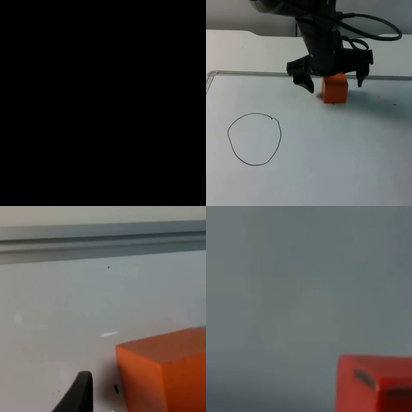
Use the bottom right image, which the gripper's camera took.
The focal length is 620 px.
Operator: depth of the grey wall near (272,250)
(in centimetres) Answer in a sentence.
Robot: The estimated depth of the grey wall near (272,250) from the camera is 59.7 cm.
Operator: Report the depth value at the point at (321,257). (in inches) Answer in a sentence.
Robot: In this image, the depth of the point at (321,257) is roughly 23.4 in.
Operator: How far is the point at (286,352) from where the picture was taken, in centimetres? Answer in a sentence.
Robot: The range from the camera to the point at (286,352) is 67.8 cm.
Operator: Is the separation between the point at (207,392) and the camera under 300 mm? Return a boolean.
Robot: false
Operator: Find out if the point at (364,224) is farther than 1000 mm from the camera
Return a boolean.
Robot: false
